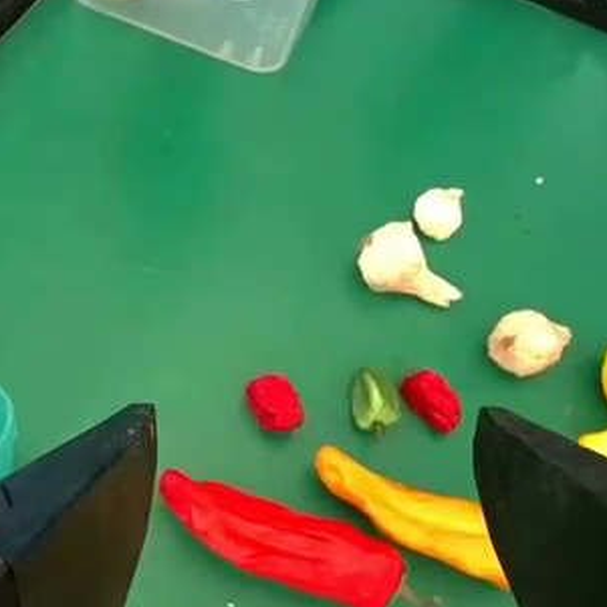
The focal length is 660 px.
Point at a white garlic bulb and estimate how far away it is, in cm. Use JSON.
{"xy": [438, 208], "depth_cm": 44.5}
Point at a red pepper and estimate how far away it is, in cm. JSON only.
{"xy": [303, 551], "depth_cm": 30.5}
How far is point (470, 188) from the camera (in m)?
0.485
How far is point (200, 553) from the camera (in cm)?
32.2
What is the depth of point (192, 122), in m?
0.467
